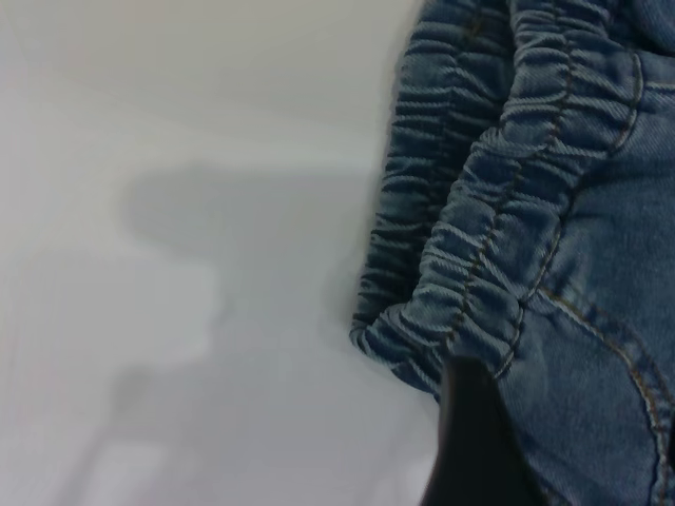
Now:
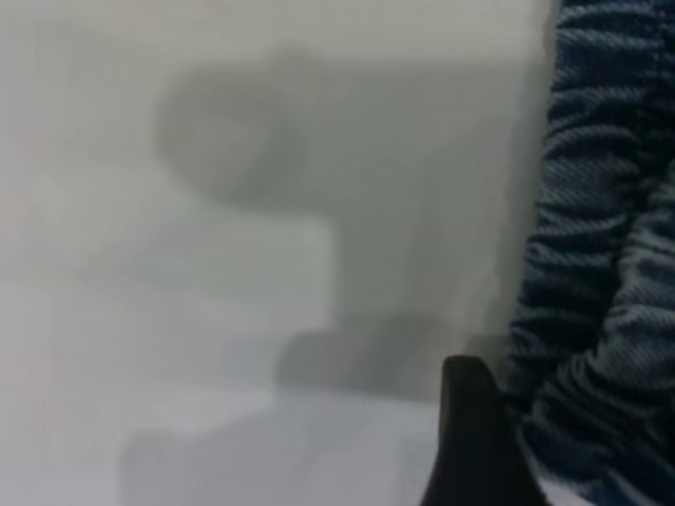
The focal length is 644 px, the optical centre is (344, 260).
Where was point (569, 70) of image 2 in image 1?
[396, 146]
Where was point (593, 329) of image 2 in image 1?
[401, 281]
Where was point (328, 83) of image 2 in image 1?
[272, 142]
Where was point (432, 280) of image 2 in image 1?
[322, 255]
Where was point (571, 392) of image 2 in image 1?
[386, 311]
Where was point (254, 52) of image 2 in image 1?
[232, 121]
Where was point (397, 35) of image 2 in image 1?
[311, 120]
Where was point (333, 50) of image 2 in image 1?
[276, 124]
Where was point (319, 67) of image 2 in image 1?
[267, 133]
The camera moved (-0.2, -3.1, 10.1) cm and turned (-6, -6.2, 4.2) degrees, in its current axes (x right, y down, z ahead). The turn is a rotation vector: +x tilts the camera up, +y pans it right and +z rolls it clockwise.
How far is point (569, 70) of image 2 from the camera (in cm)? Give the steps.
Same point in image 1: (396, 146)
Lens distortion: small
Without the rotation = (396, 146) rotated by (6, 6.2, -4.2) degrees = (458, 66)
Parallax in x = 458 - 569 = -111 px
Pixels from centre = 458 - 344 = 114 px
Depth = (focal length × move right - pixels from centre × move ahead) / parallax = (644 × (-0.2) - 114 × 10.1) / (-111) = (-128.8 - 1151.4) / (-111) = -1280.2 / (-111) = 11.5 cm
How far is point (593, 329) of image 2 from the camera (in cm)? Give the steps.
Same point in image 1: (401, 281)
Lens distortion: small
Without the rotation = (401, 281) rotated by (6, 6.2, -4.2) degrees = (471, 206)
Parallax in y = 206 - 329 = -123 px
Pixels from centre = 206 - 260 = -54 px
Depth = (focal length × move down - pixels from centre × move ahead) / parallax = (644 × (-3.1) - (-54) × 10.1) / (-123) = (-1996.4 - (-545.4)) / (-123) = -1451 / (-123) = 11.8 cm
